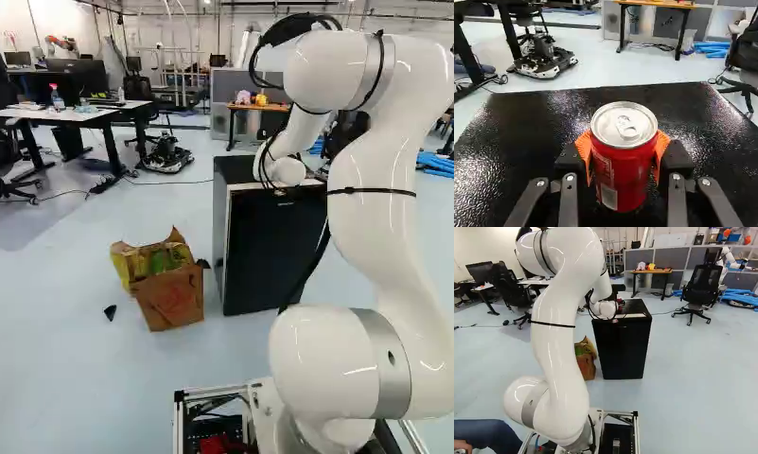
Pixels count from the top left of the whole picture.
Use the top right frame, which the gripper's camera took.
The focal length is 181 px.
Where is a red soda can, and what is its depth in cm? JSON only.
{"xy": [623, 160], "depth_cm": 13.5}
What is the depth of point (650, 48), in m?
2.951
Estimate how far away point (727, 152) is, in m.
0.256
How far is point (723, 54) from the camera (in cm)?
266.4
